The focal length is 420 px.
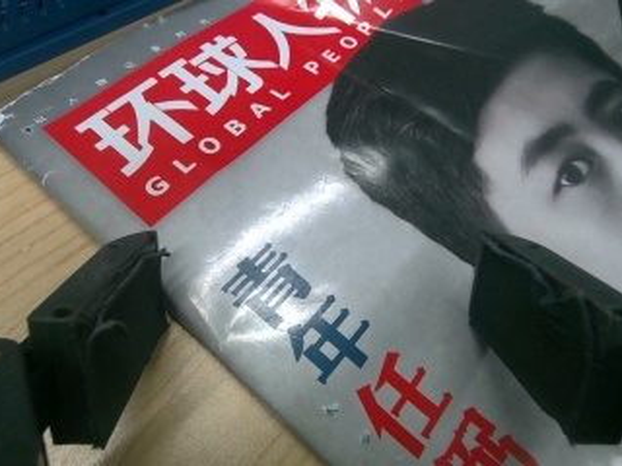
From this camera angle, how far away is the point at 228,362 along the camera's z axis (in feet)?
0.29

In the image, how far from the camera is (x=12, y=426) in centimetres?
4.5

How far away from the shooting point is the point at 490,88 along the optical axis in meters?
0.15

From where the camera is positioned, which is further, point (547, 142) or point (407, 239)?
point (547, 142)

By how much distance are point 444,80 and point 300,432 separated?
0.409 feet

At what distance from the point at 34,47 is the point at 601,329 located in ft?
0.57

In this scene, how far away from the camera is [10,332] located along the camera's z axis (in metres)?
0.10

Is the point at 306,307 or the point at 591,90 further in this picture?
the point at 591,90

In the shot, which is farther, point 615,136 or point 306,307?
point 615,136

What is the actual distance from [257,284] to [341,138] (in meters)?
0.05

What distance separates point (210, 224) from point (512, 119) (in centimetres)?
10.6

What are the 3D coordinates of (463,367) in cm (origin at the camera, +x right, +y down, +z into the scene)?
(3.3, 2.9, 9.4)

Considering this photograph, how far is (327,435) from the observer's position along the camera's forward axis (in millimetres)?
84

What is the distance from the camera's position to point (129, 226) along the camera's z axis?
0.318ft

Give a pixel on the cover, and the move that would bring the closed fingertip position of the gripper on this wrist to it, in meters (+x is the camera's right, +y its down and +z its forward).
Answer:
(405,183), offset (0.026, -0.021, 0.004)

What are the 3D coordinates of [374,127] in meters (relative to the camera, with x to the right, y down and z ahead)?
(0.019, -0.032, 0.131)

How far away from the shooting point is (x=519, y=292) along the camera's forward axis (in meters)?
0.08

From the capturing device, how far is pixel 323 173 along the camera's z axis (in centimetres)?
11.5
